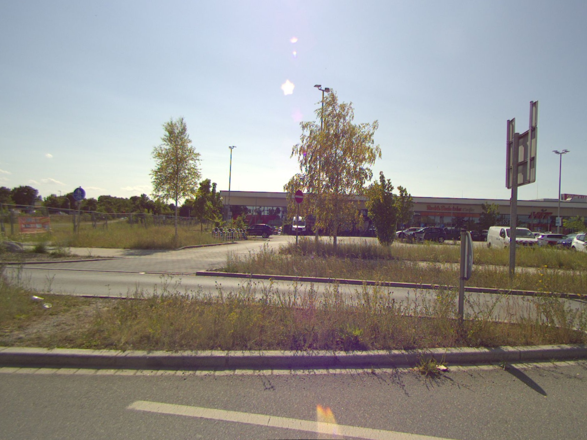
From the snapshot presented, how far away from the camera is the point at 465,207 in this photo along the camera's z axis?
202 ft

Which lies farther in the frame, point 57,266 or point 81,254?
point 81,254

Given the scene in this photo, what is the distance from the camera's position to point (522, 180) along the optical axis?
31.6ft

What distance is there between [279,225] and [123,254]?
39280 mm

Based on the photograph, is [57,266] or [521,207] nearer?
[57,266]

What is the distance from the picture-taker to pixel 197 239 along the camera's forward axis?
76.1ft

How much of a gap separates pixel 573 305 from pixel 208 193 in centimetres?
3619

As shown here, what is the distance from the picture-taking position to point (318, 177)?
19347 millimetres

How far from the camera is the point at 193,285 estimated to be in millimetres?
7966

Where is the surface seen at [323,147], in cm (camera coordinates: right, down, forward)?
(149, -344, 1784)

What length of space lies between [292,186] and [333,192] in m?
2.05

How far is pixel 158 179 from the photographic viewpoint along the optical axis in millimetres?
19230

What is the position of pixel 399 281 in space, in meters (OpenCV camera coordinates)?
(2.70, 1.50, 9.07)

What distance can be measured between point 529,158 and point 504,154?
1730mm

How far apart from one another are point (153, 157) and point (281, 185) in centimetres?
751

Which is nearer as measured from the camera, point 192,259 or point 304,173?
point 192,259

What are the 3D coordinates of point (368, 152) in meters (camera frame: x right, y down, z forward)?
(3.68, -3.15, 17.41)

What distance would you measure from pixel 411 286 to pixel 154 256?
9.16 metres

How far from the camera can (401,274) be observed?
1015cm

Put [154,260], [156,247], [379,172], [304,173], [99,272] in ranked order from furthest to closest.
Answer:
[379,172] → [304,173] → [156,247] → [154,260] → [99,272]

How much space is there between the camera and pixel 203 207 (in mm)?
34301

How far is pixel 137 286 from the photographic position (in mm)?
7745

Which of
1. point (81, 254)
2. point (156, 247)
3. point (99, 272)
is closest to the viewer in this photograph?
point (99, 272)
